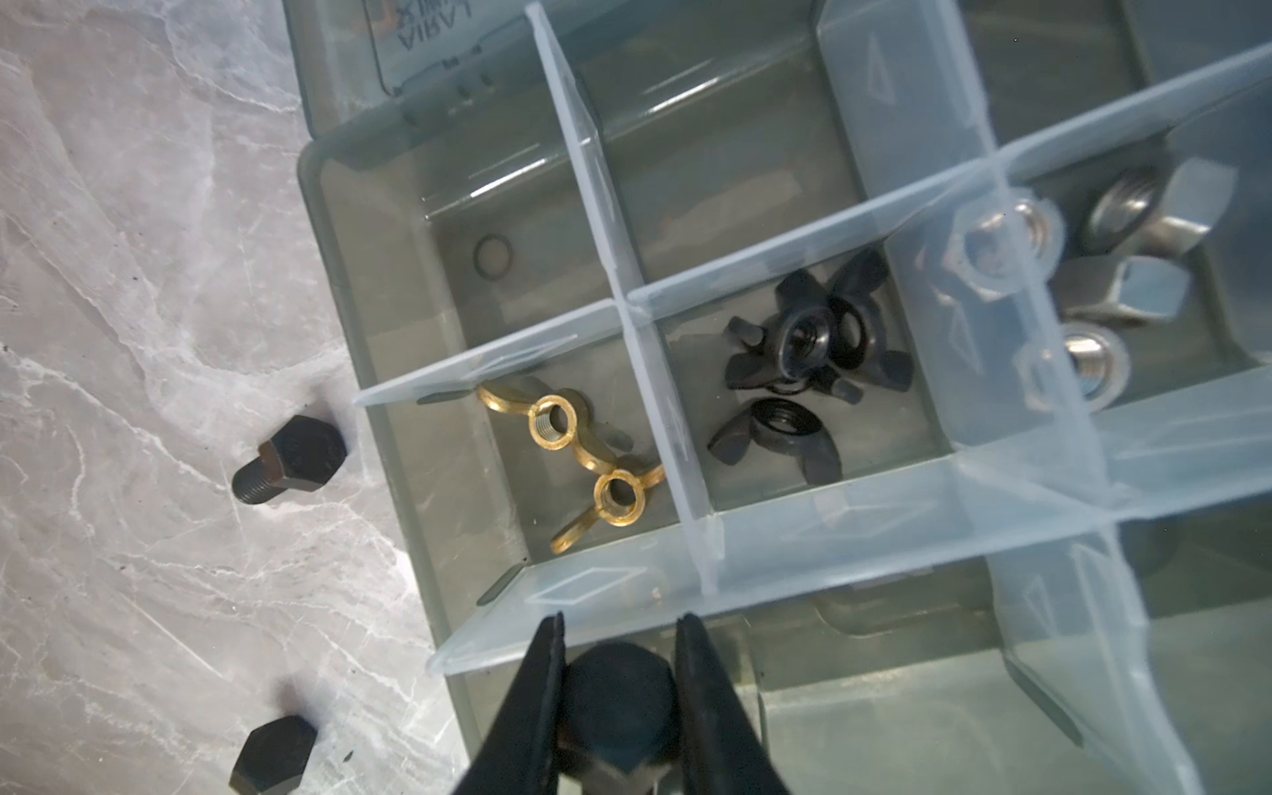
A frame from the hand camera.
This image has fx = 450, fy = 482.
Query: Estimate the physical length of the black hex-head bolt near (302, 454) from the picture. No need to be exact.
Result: 4 centimetres.
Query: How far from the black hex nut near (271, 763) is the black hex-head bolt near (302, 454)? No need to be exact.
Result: 12 centimetres.
